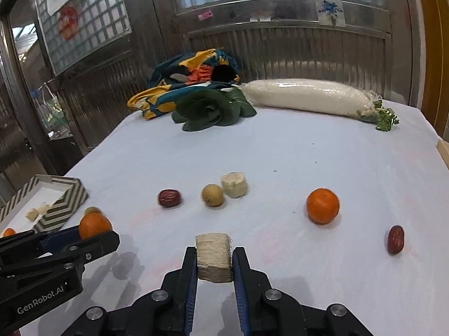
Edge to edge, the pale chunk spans 1.8 cm.
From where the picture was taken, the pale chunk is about 11.0 cm away.
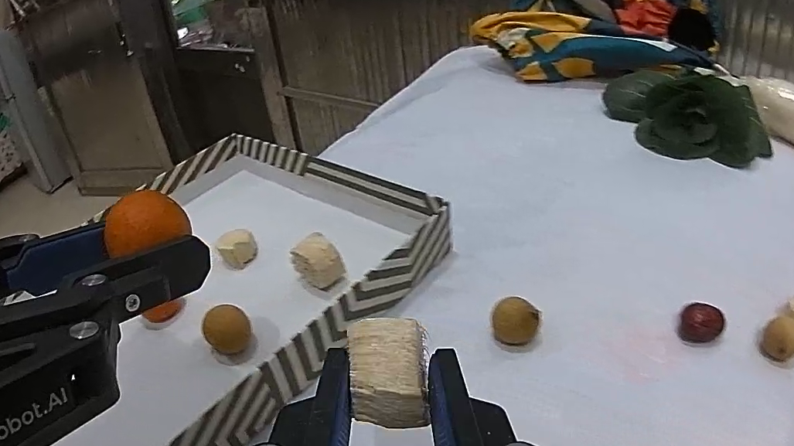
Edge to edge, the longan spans 3.0 cm.
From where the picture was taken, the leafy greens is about 36.0 cm away.
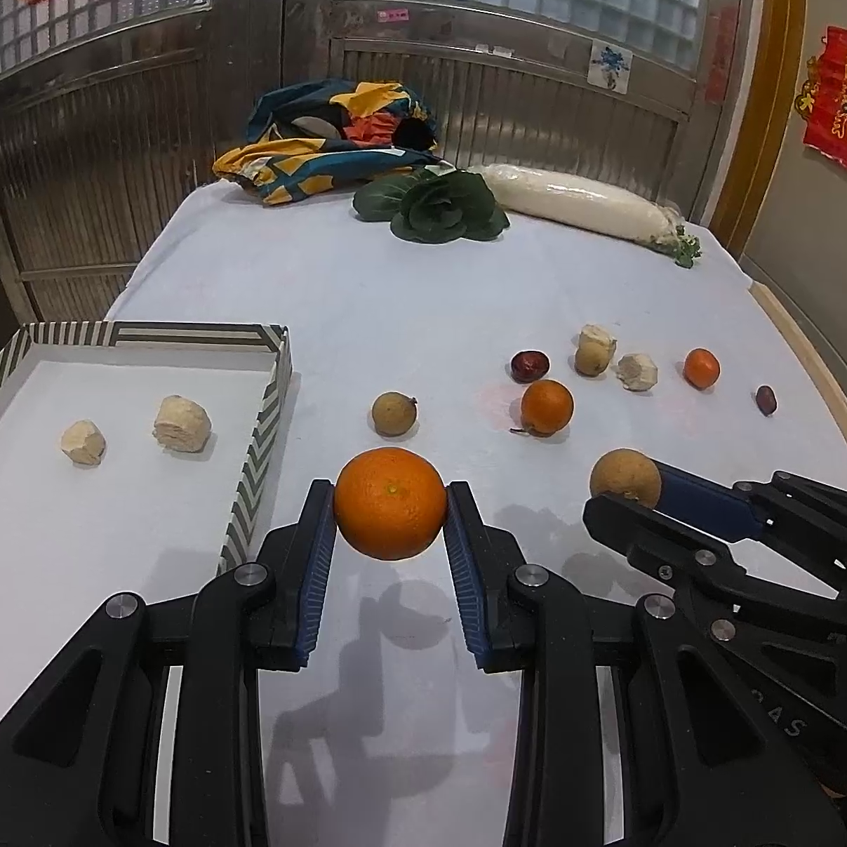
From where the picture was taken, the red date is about 27.7 cm away.
